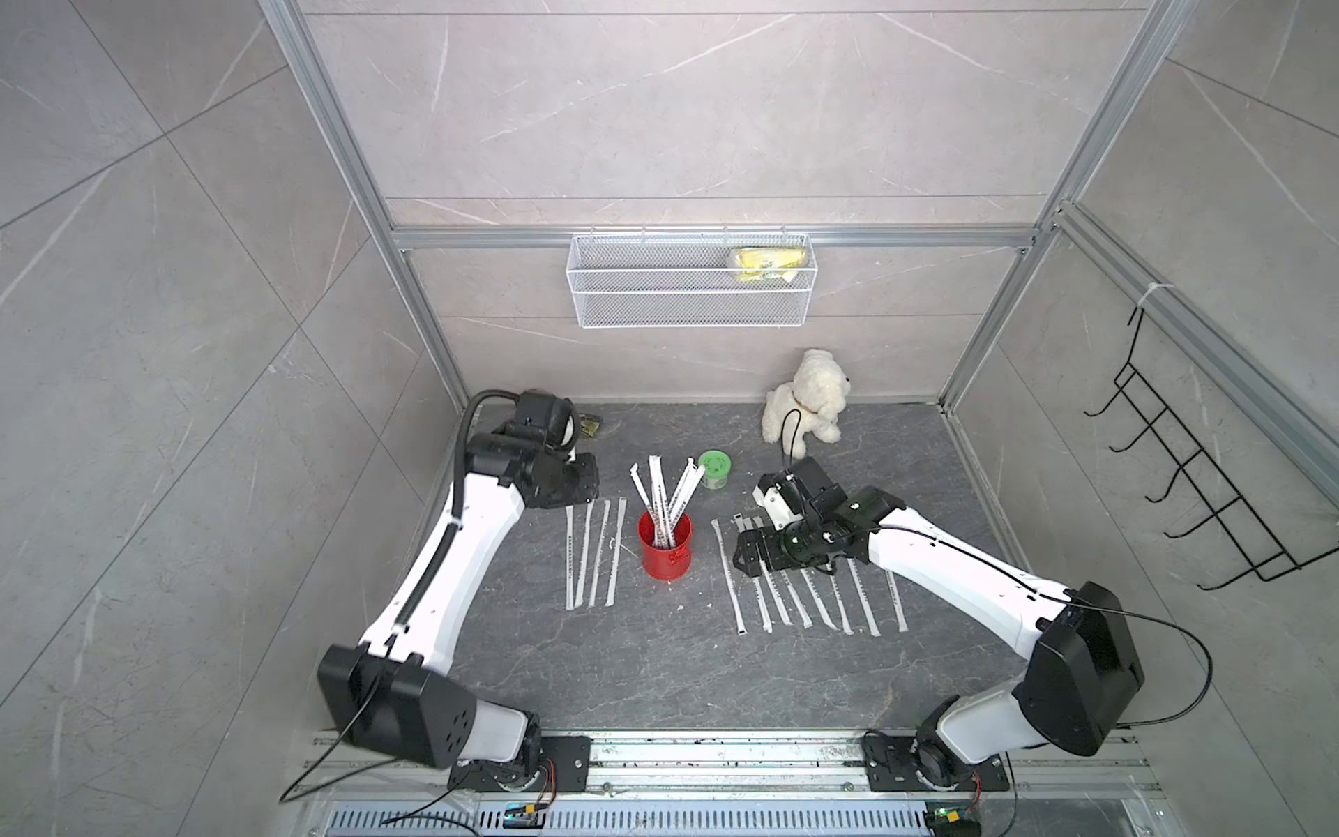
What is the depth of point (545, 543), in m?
0.993
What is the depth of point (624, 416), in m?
1.209
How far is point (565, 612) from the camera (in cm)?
90.1
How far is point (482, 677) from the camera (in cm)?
83.3
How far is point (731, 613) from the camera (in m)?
0.898
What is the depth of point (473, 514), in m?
0.485
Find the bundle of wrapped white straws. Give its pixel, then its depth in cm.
(664, 510), 89.6 cm
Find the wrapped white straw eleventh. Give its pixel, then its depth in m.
(591, 504), 1.039 m
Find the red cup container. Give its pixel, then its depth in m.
(667, 564), 0.887 m
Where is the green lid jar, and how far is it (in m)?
(717, 465), 1.050 m
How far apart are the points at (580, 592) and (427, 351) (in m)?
0.631
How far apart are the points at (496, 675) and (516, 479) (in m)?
0.486
